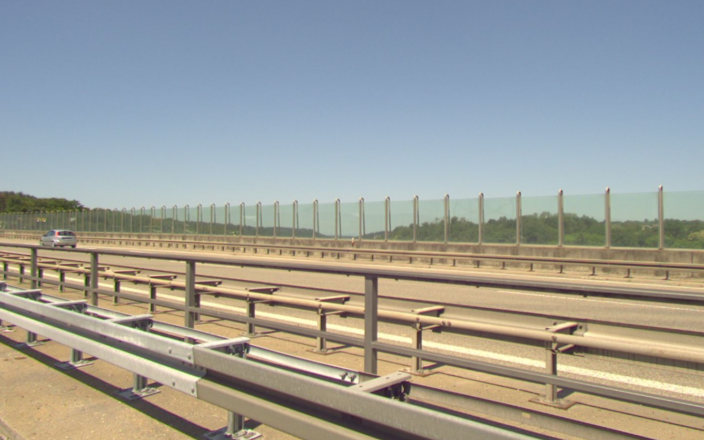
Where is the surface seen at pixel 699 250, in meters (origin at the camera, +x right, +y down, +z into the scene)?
(13.21, 1.12, 19.78)

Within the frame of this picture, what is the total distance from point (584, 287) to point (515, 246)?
318 inches

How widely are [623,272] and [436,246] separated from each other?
9111 millimetres

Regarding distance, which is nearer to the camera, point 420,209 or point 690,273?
point 690,273

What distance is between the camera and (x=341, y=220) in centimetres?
3287

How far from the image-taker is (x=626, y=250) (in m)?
21.4

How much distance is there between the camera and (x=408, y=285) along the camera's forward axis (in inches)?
639

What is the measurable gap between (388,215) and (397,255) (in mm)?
2940

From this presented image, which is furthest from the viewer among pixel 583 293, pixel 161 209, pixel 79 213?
pixel 79 213

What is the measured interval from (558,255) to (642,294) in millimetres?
8531

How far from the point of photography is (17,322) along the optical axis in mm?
7408

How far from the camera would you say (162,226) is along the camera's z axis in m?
47.4

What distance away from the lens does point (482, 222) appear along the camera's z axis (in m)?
25.8

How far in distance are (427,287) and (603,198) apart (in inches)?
438

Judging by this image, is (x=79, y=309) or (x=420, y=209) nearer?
(x=79, y=309)

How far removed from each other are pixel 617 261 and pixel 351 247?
14956mm

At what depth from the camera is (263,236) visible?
125ft

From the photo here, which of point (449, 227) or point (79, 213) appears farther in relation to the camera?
point (79, 213)

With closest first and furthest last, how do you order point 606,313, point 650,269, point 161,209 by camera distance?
point 606,313, point 650,269, point 161,209

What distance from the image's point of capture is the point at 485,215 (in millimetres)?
25986

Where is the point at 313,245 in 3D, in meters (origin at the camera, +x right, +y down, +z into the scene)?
(-2.46, 1.58, 33.89)

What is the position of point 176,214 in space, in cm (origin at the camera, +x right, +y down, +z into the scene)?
(-1537, -49, 4620)

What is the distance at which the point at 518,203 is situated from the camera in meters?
24.9
